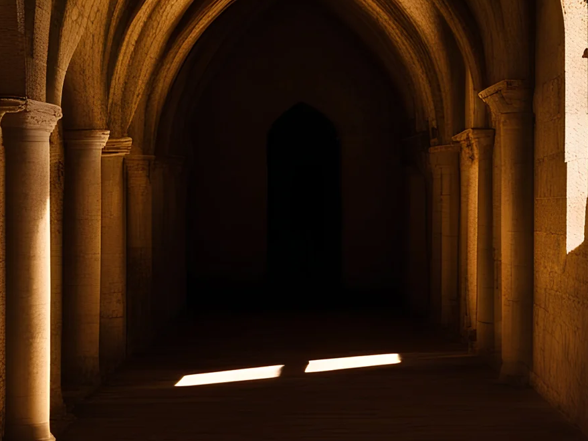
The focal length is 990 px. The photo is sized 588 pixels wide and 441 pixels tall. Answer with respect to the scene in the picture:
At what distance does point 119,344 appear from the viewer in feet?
34.9

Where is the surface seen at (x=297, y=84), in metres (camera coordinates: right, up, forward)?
(0.05, 2.55, 18.66)

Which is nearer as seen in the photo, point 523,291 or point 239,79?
point 523,291

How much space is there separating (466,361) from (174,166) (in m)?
6.15

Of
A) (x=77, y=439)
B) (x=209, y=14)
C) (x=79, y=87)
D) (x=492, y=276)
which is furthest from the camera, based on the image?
(x=209, y=14)

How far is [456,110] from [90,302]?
19.2 ft

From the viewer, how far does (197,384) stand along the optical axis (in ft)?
31.6

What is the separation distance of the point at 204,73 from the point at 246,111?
6.56 feet

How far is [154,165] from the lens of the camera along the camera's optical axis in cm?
1396

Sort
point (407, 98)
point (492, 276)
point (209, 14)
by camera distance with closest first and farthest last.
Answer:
point (492, 276)
point (209, 14)
point (407, 98)

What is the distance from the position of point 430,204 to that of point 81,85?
804 cm

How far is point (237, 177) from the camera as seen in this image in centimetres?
1897

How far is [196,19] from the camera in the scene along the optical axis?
13134 millimetres

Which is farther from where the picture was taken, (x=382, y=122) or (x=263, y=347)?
(x=382, y=122)

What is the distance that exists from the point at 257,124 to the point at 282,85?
862mm

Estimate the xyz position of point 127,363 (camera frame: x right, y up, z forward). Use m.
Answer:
(-1.87, -1.60, 11.02)

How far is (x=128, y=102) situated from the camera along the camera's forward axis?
1125 centimetres

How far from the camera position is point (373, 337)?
13198 millimetres

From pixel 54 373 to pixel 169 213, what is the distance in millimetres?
7237

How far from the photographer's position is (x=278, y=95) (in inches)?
737

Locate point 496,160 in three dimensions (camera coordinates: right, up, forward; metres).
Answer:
(2.13, 0.63, 10.70)

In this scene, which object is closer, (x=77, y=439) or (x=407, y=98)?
(x=77, y=439)

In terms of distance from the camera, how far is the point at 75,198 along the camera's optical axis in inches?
359
